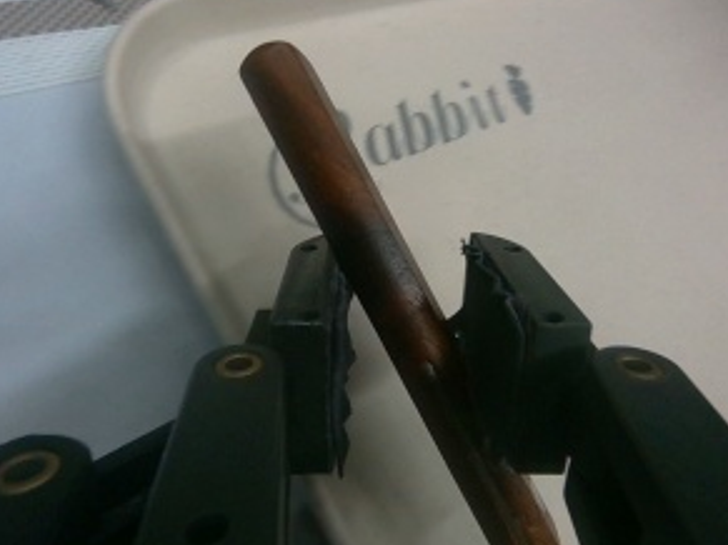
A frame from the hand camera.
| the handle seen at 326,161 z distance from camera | 3.4 inches |
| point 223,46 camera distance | 5.5 inches |
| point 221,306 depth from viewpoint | 4.3 inches |
